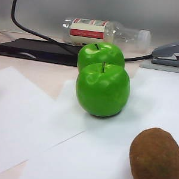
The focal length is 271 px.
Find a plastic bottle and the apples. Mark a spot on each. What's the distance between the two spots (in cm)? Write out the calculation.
Plastic bottle: at (104, 30), depth ≈ 59.5 cm
Apples: at (102, 89), depth ≈ 36.2 cm
Gap in the image plane ≈ 13.8 cm
Depth gap = 59.5 − 36.2 = 23.3 cm
Distance = √(gap in the image plane² + depth gap²) = √(13.8² + 23.3²) = 27.1 cm
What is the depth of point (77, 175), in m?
0.30
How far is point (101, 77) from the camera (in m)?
0.37
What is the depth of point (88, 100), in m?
0.37
